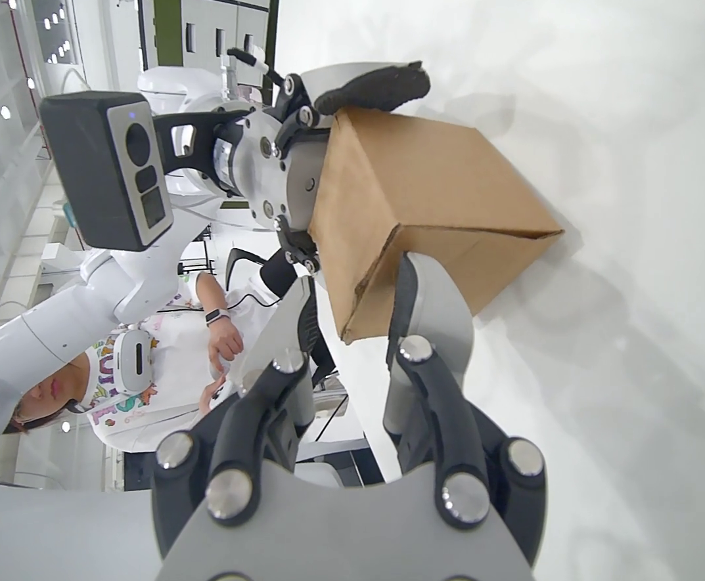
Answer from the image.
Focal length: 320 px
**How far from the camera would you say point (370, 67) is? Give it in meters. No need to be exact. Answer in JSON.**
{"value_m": 0.12}

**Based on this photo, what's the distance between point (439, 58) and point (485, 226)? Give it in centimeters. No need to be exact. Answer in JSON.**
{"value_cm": 13}

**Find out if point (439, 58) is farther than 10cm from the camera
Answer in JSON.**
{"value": true}

